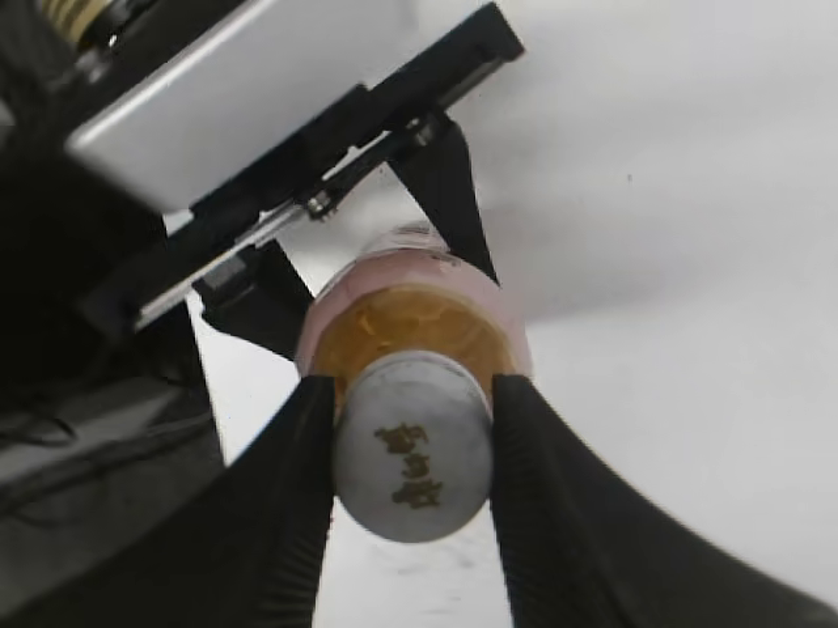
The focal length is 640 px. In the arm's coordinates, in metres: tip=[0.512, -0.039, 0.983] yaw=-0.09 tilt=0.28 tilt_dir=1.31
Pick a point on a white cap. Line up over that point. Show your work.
White cap: pixel (413, 449)
Going straight down, the gripper lands at: (416, 424)
Offset right in the picture: about -0.002 m
Offset up in the picture: about 0.000 m
Picture right, in the arm's axes = (cos(yaw), sin(yaw)) = (cos(-0.09), sin(-0.09)) = (0.996, -0.090)
Picture up, in the arm's axes = (-sin(yaw), cos(yaw)) = (0.090, 0.996)
Move = offset right * picture right + offset up * picture up = -0.002 * (0.996, -0.090) + 0.000 * (0.090, 0.996) = (-0.002, 0.000) m
Goal = tip + move = (0.512, -0.039) + (-0.002, 0.000) = (0.510, -0.039) m
Length of the move = sqrt((-0.002)^2 + 0.000^2) = 0.002 m
Already lined up (within 0.02 m)? 0.002 < 0.02, so yes
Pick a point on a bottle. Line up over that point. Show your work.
Bottle: pixel (407, 321)
Going straight down, the gripper lands at: (416, 424)
Offset right in the picture: about 0.000 m
Offset up in the picture: about 0.014 m
Picture right, in the arm's axes = (cos(yaw), sin(yaw)) = (cos(-0.09), sin(-0.09)) = (0.996, -0.090)
Picture up, in the arm's axes = (-sin(yaw), cos(yaw)) = (0.090, 0.996)
Move = offset right * picture right + offset up * picture up = 0.000 * (0.996, -0.090) + 0.014 * (0.090, 0.996) = (0.001, 0.014) m
Goal = tip + move = (0.512, -0.039) + (0.001, 0.014) = (0.513, -0.025) m
Length of the move = sqrt(0.001^2 + 0.014^2) = 0.014 m
Already lined up (within 0.02 m)? 0.014 < 0.02, so yes
